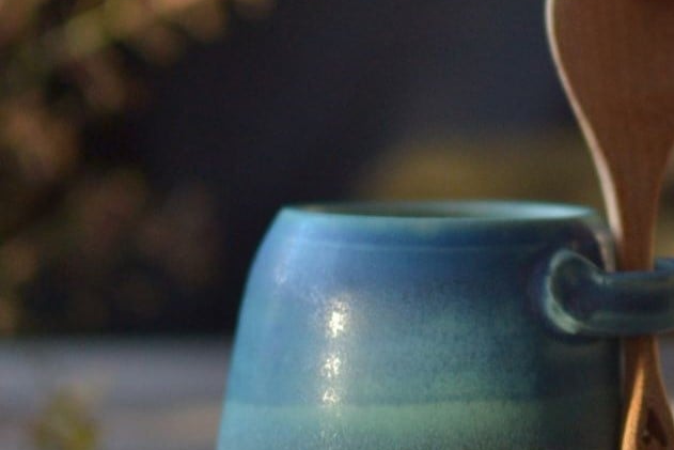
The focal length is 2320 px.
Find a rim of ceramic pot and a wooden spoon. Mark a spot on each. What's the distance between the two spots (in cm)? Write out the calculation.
Rim of ceramic pot: at (439, 219), depth ≈ 44.1 cm
Wooden spoon: at (628, 129), depth ≈ 46.2 cm
Offset across the image ≈ 4.2 cm
Depth offset = 46.2 - 44.1 = 2.1 cm
Straight-line distance = √(offset across the image² + depth offset²) = √(4.2² + 2.1²) = 4.7 cm
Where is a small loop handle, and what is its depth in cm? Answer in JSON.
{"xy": [617, 297], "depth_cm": 44.0}
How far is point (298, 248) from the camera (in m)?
0.454
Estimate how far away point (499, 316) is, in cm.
44.0
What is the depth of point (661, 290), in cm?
44.3
